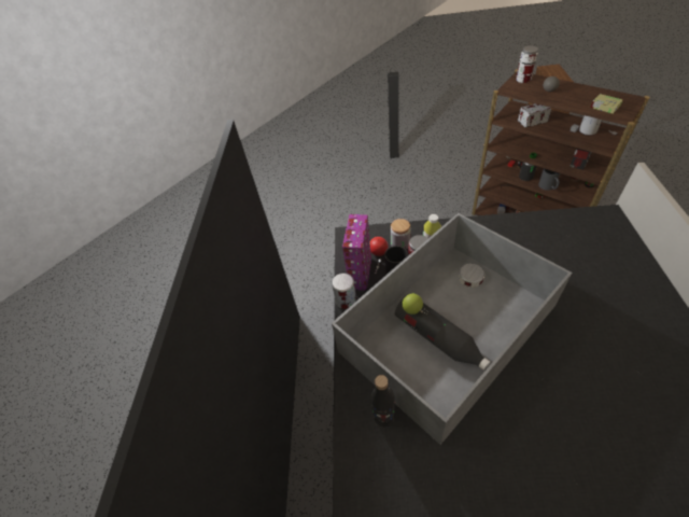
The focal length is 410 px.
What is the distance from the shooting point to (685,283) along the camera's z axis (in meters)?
1.274

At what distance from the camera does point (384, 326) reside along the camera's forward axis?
4.368ft

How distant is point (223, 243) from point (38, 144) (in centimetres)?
189.9

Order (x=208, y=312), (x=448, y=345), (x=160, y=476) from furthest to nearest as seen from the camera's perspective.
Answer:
(x=448, y=345), (x=208, y=312), (x=160, y=476)

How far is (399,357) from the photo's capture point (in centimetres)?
125.6

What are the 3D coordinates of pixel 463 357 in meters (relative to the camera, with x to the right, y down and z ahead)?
(0.342, 0.283, 1.170)

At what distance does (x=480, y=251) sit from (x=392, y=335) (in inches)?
17.24

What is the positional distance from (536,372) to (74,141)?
270.3 cm

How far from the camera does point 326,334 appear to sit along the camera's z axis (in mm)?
2093

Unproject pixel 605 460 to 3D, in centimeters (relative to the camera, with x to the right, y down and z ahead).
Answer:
(65.4, 50.6, 101.9)

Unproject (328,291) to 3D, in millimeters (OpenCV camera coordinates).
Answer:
(-87, 184, 2272)

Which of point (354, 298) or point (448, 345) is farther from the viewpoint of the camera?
point (354, 298)

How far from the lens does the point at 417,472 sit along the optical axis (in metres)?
1.045

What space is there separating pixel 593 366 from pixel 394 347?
574mm

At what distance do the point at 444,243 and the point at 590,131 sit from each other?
1059 mm

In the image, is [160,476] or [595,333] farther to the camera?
[595,333]

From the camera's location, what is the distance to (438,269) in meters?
1.462

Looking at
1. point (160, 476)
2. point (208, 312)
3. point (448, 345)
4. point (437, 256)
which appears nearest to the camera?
point (160, 476)

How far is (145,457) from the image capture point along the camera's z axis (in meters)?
0.698

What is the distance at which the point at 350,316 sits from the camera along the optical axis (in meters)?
1.210

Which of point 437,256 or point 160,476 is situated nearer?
point 160,476

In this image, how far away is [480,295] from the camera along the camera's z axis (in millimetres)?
1372

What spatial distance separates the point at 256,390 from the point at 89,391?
1.213 meters
